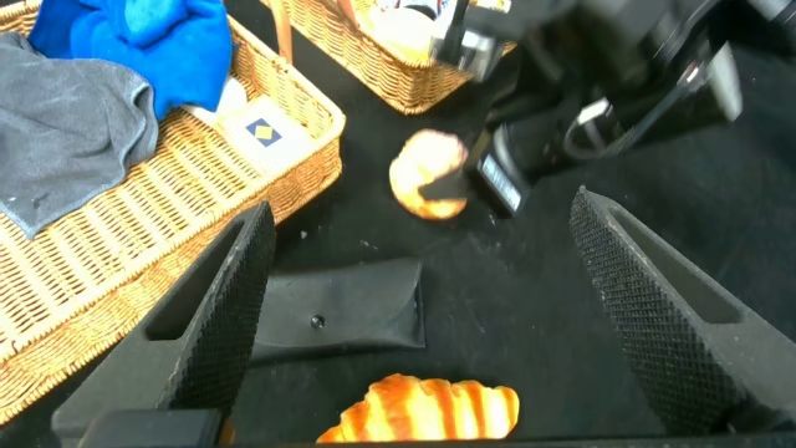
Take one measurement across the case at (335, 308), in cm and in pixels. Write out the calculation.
True size ≈ 6.0 cm
Edge pixels: (332, 269), (340, 351)
Apparent size = sqrt((340 - 332)^2 + (351 - 269)^2) = 82 px
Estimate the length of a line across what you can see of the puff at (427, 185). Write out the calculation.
True size ≈ 7.7 cm
Edge pixels: (427, 218), (429, 129)
Apparent size = sqrt((429 - 427)^2 + (218 - 129)^2) = 89 px
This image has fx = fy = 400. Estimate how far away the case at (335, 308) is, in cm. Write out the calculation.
Depth = focal length * true size / apparent size = 400 * 6.0 / 82 = 29.3 cm
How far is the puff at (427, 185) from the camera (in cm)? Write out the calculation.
Depth = focal length * true size / apparent size = 400 * 7.7 / 89 = 34.6 cm
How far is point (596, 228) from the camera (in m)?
0.11
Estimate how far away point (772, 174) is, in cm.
46.2
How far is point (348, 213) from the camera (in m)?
0.38
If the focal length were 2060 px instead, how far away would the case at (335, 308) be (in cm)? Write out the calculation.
Depth = focal length * true size / apparent size = 2060 * 6.0 / 82 = 150.7 cm
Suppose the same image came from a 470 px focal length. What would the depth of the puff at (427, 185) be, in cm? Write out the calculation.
Depth = focal length * true size / apparent size = 470 * 7.7 / 89 = 40.7 cm
